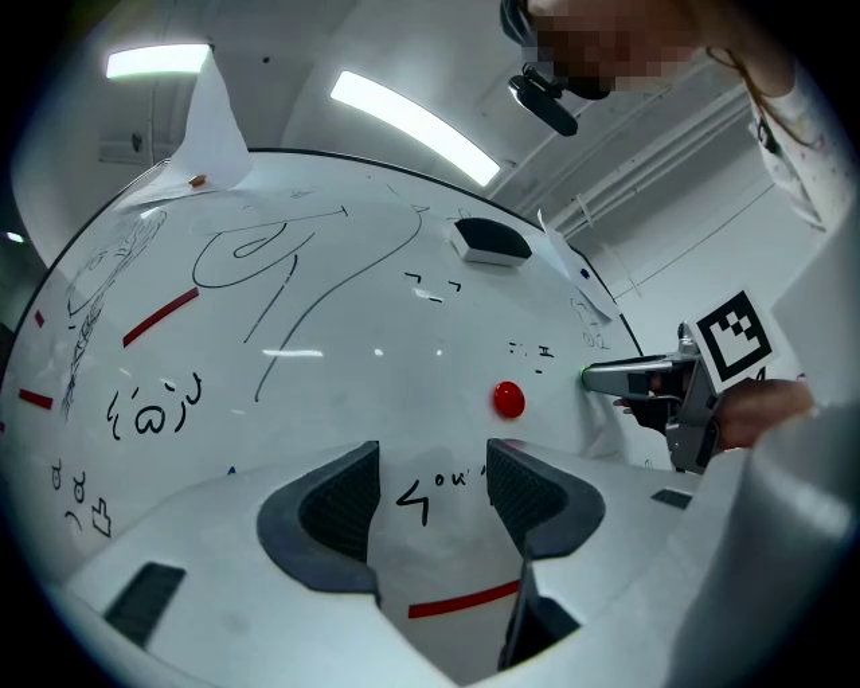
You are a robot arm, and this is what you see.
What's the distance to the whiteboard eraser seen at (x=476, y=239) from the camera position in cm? Close to 22.2 cm.
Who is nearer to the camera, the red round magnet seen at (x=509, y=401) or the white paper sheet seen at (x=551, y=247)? The red round magnet, it seems.
